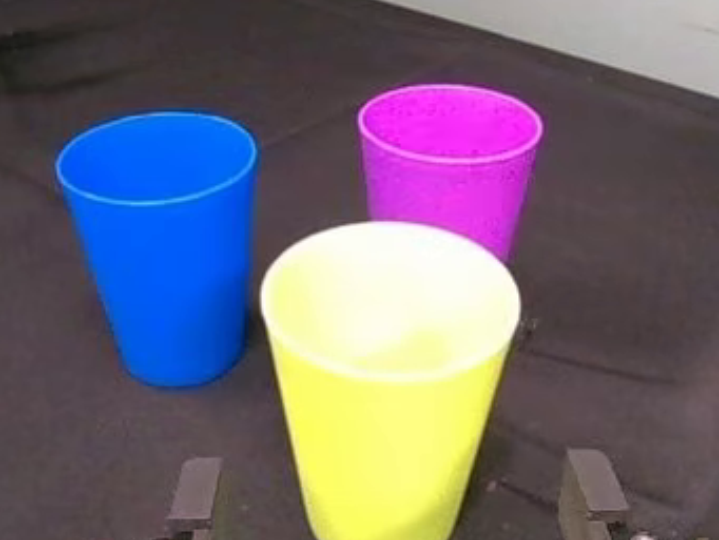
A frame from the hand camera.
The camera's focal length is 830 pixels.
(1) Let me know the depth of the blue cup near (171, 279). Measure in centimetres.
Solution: about 25.9 cm
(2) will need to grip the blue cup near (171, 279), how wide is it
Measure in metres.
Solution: about 0.052 m
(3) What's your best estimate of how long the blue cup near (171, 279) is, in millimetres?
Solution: about 95 mm
